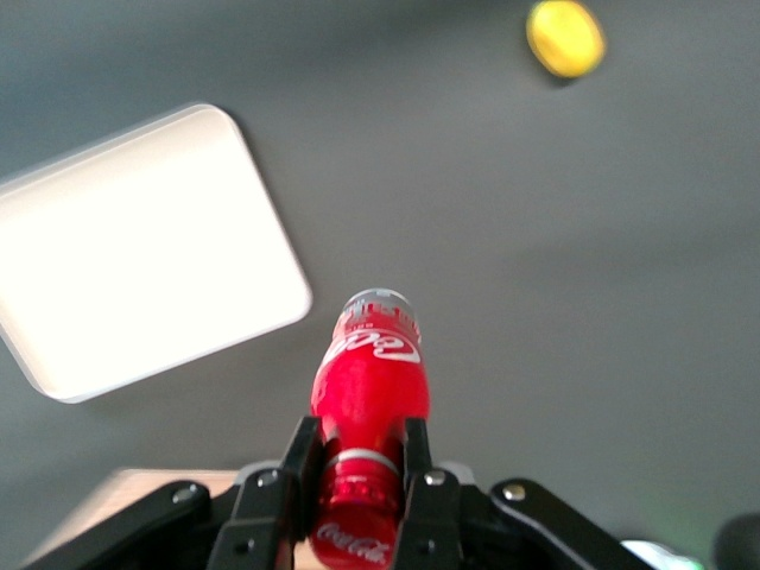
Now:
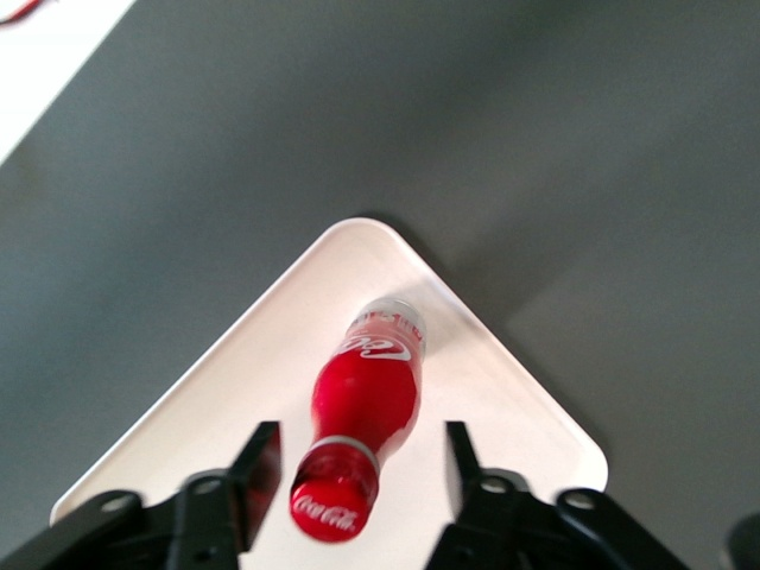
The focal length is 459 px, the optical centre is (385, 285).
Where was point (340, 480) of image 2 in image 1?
moved
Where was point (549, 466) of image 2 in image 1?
[287, 300]
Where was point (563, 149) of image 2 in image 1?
[349, 126]
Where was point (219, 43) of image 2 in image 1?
out of view
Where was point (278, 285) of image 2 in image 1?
[165, 138]
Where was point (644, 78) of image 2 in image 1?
[401, 106]
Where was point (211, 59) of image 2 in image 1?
out of view
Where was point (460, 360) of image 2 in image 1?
[256, 221]
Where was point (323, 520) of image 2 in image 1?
moved
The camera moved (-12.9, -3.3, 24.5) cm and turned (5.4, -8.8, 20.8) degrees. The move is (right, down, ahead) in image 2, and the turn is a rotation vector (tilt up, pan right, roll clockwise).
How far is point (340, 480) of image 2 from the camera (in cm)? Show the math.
Match in image 1: it moved, so can't triangulate
Depth ~ 13.4 cm
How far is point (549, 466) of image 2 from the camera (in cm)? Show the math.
Match in image 1: (287, 300)
Lens distortion: small
Without the rotation = (287, 300) rotated by (-5.4, 8.8, -20.8) degrees = (376, 363)
Disparity in x = 376 - 549 = -173 px
Pixels from centre = 376 - 385 = -9 px
Depth = (focal length * move right - pixels from centre * move ahead) / disparity = (459 * (-12.9) - (-9) * 24.5) / (-173) = (-5921.1 - (-220.5)) / (-173) = -5700.6 / (-173) = 33.0 cm
